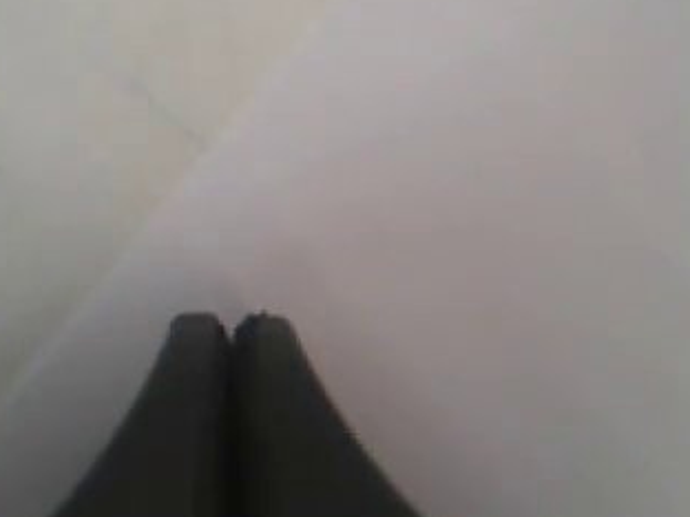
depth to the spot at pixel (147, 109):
13 centimetres
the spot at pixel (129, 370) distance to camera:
12 centimetres
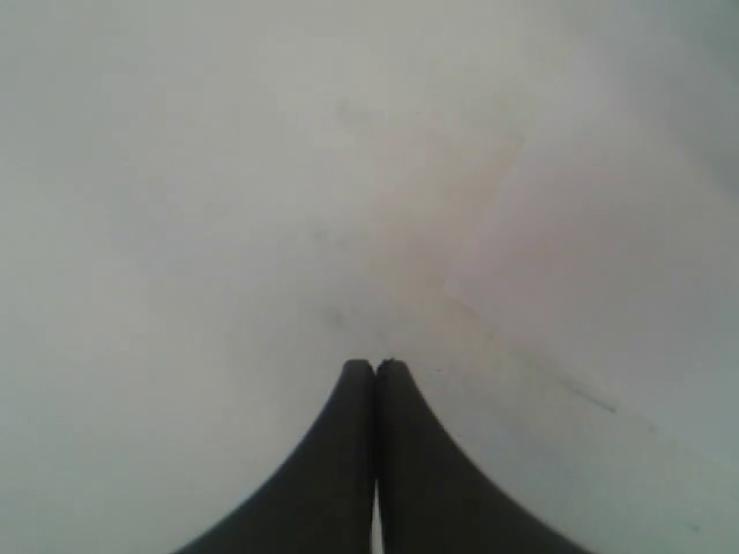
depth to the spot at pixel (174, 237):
17 centimetres
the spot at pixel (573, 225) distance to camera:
20 centimetres
